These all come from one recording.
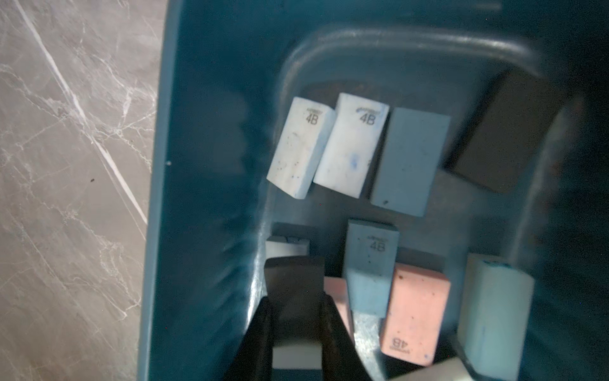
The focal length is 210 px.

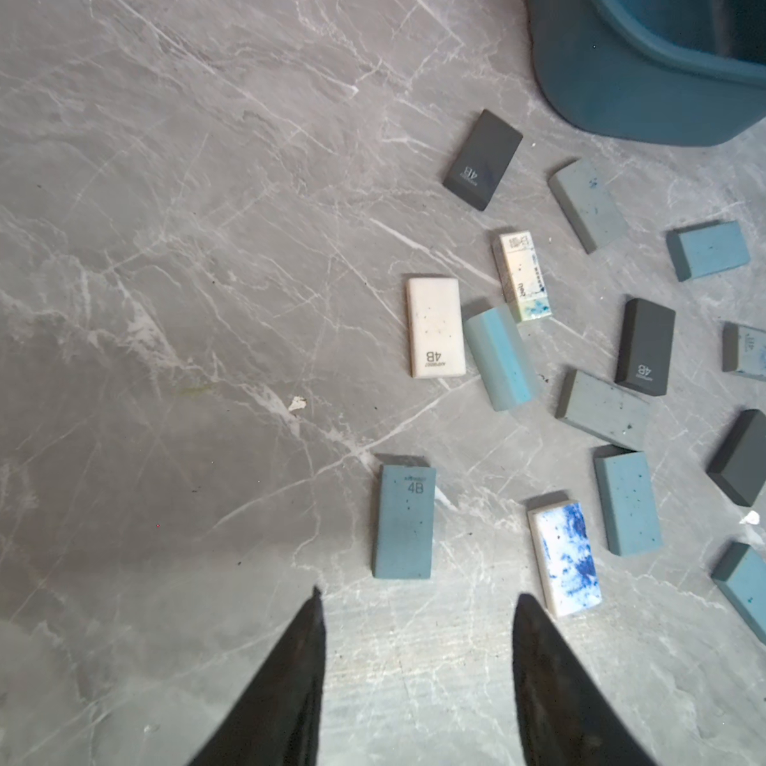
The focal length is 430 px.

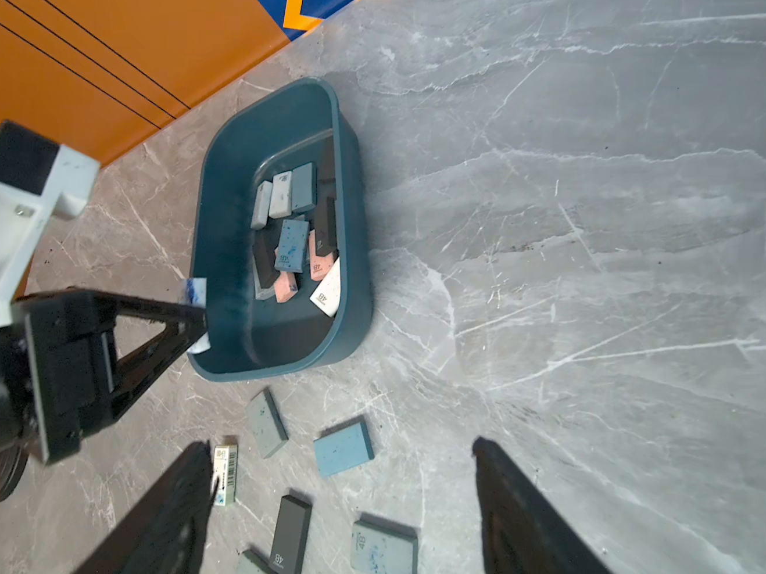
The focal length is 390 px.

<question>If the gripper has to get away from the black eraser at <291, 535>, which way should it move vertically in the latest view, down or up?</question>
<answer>up</answer>
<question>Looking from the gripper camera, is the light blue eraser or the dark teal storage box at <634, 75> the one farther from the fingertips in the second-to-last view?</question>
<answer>the dark teal storage box</answer>
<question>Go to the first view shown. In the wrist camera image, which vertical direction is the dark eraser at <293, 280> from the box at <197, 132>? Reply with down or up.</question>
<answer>down</answer>
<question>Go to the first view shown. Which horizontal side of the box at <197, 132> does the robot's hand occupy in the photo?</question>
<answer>right</answer>
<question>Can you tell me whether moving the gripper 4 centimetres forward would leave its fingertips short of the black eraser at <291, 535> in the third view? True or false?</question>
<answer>true</answer>
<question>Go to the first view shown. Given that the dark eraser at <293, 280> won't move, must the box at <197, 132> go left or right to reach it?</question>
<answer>right</answer>
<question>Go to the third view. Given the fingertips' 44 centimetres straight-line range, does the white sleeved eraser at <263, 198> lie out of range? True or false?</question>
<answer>false</answer>
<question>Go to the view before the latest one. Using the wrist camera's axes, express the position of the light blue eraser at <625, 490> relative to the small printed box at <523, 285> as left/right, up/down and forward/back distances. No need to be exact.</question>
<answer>5 centimetres to the right / 9 centimetres down / 0 centimetres back</answer>
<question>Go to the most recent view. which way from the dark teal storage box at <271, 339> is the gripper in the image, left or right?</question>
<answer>right</answer>
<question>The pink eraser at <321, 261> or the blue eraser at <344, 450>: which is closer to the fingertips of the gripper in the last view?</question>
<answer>the blue eraser</answer>
